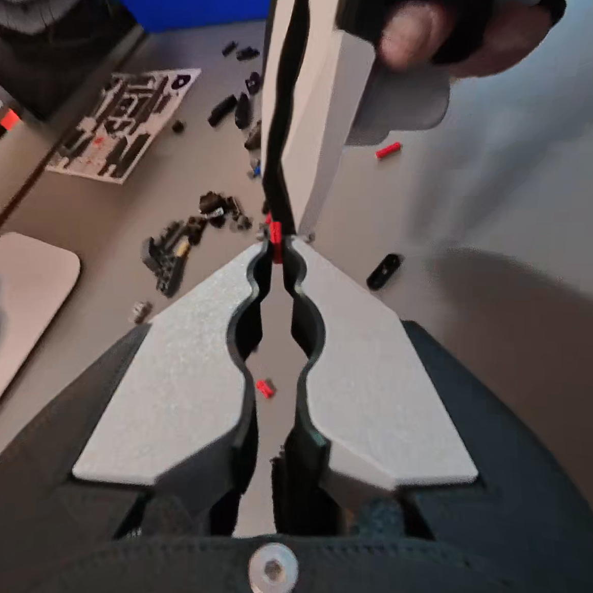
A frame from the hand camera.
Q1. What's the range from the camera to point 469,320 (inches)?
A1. Its depth is about 8.0 inches.

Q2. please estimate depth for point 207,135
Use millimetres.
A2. Its depth is about 359 millimetres.

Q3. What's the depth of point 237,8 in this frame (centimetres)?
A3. Maybe 41.1 centimetres.

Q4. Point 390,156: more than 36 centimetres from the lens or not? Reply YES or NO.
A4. NO.

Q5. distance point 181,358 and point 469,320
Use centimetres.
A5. It comes to 15.8 centimetres.

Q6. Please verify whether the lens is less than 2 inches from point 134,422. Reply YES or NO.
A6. NO.

